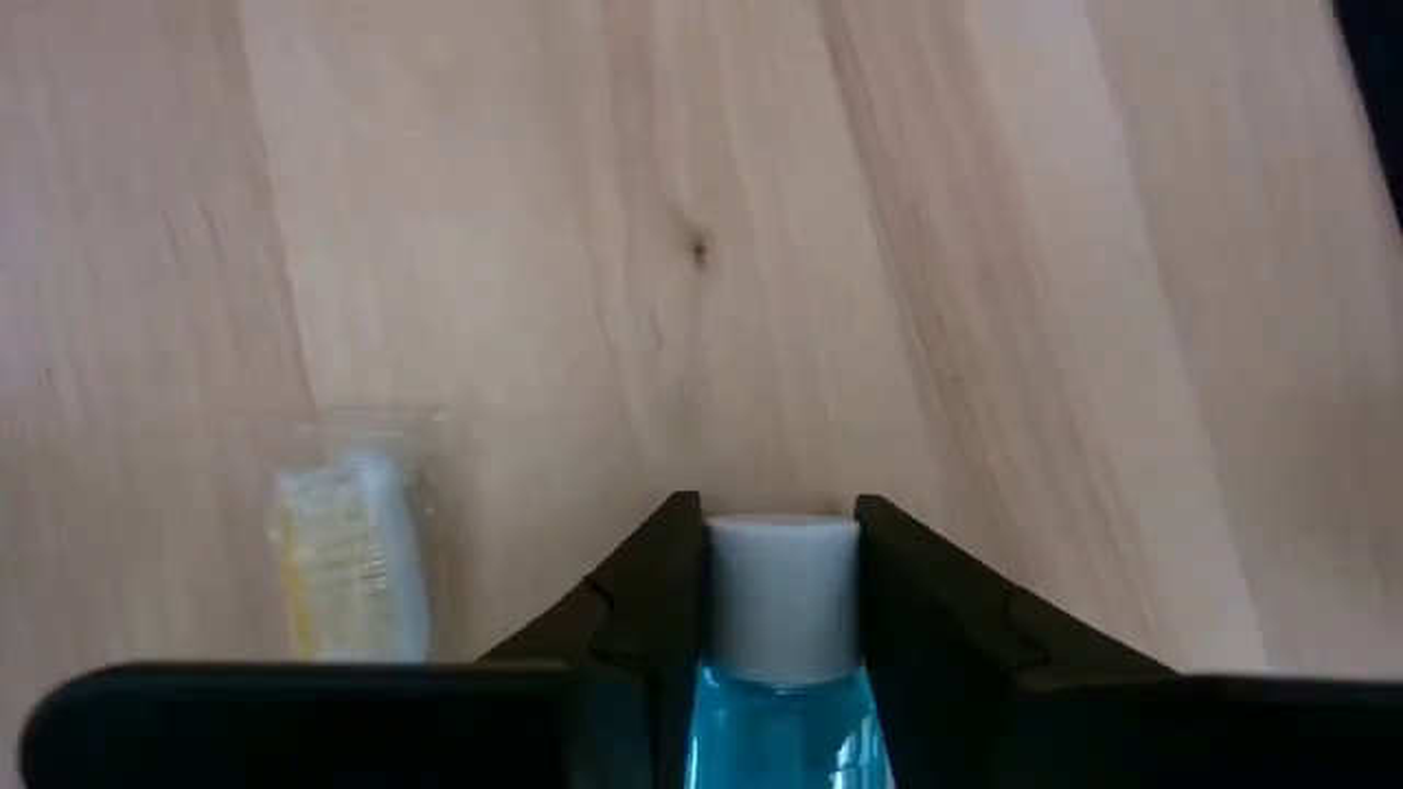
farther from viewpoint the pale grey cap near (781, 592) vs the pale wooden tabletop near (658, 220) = The pale wooden tabletop.
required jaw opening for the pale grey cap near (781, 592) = 0.7 inches.
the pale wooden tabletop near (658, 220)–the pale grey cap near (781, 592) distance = 2.6 inches.
